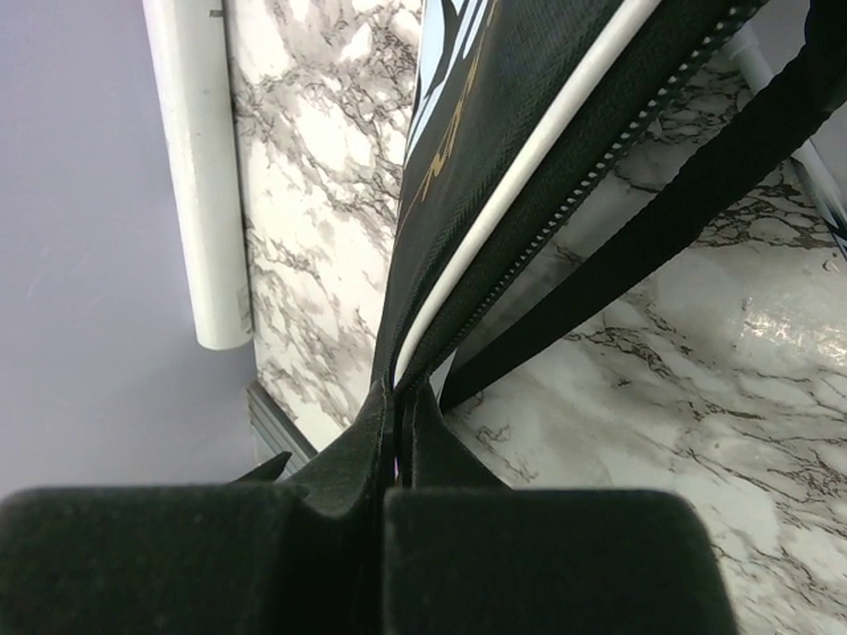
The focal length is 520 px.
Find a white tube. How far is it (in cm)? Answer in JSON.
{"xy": [183, 27], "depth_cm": 44.8}
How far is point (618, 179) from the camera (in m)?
0.22
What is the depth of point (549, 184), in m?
0.08
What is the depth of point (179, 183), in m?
0.52
